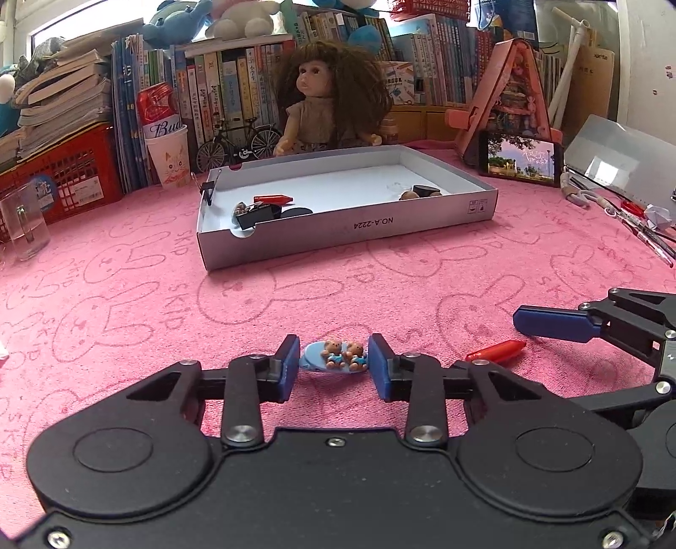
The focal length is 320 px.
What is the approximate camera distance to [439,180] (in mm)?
406

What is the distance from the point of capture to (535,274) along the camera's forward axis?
0.232m

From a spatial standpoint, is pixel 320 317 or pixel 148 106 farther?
pixel 148 106

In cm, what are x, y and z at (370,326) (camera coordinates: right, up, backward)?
(2.1, -3.8, -19.4)

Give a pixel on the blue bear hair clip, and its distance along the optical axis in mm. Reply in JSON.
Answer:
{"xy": [335, 356], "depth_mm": 147}

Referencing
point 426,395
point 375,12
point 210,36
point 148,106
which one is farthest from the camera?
point 375,12

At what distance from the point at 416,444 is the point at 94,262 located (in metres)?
0.366

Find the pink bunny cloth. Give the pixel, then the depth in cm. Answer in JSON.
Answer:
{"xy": [127, 304], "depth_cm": 21.5}

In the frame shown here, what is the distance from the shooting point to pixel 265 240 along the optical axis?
25.0cm

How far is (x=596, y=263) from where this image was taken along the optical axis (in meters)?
0.240

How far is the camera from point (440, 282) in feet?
0.757

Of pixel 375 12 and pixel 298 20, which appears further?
pixel 375 12

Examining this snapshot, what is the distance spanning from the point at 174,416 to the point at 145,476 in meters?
0.021

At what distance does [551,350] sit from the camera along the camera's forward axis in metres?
0.163

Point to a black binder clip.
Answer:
(254, 216)

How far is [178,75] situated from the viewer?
451 mm

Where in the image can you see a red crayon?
(272, 197)

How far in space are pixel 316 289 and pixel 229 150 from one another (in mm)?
432

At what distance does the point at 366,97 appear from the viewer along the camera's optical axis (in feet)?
1.488

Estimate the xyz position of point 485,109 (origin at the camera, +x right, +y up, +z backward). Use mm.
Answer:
(249, 261, -437)

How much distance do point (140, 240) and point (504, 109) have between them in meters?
0.587
